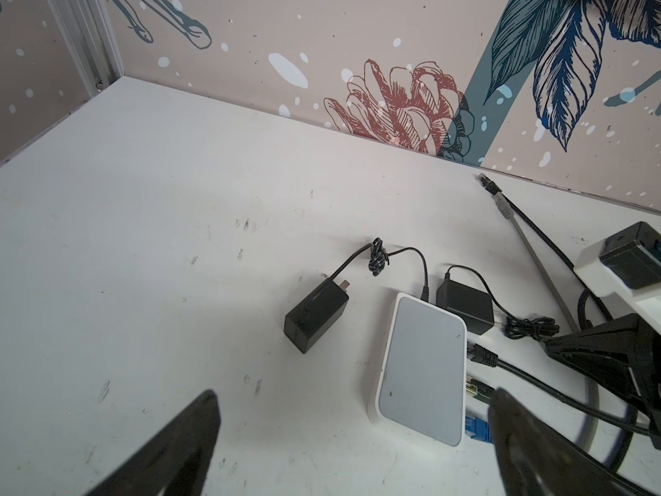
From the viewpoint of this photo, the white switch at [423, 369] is 8.7 inches away.
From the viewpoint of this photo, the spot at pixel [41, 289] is 9.2 inches away.
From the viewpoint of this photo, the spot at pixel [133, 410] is 7.8 inches away.
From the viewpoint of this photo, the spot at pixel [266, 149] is 15.3 inches away.
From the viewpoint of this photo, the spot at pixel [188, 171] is 13.2 inches away.
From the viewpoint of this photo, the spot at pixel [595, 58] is 14.8 inches away.
